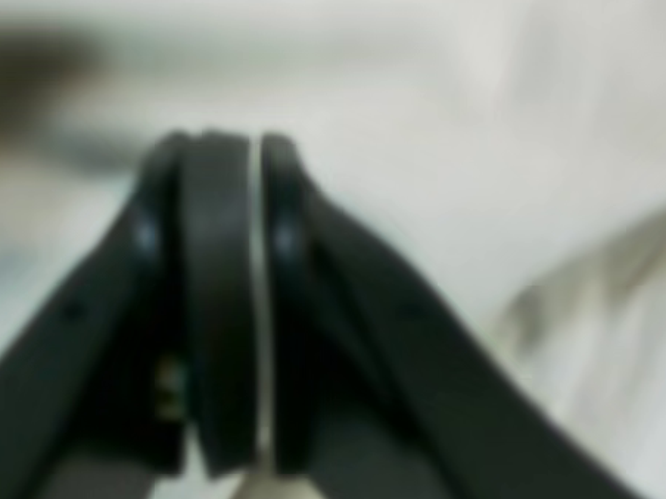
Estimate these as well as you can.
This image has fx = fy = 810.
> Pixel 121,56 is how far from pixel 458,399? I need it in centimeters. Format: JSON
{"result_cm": 9.4}
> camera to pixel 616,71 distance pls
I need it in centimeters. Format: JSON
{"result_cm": 18.3}
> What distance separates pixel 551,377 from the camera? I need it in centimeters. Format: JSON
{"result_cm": 18.1}
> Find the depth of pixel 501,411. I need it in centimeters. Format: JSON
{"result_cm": 7.2}
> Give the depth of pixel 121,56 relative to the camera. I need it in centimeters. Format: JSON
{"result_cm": 13.8}
